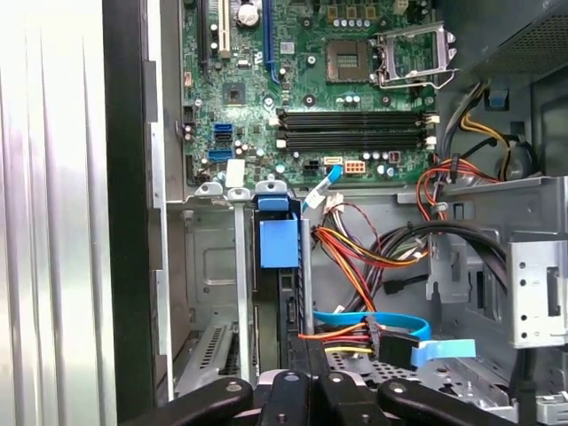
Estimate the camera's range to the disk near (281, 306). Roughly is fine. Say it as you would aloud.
twenty centimetres

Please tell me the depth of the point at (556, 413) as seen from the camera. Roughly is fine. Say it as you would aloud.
twenty centimetres

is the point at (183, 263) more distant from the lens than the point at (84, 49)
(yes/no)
yes

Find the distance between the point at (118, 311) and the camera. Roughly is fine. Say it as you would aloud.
seventeen centimetres

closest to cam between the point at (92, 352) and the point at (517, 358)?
the point at (92, 352)

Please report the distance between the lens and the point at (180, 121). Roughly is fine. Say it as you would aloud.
thirty-two centimetres

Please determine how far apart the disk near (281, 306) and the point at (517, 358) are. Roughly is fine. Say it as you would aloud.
fifteen centimetres

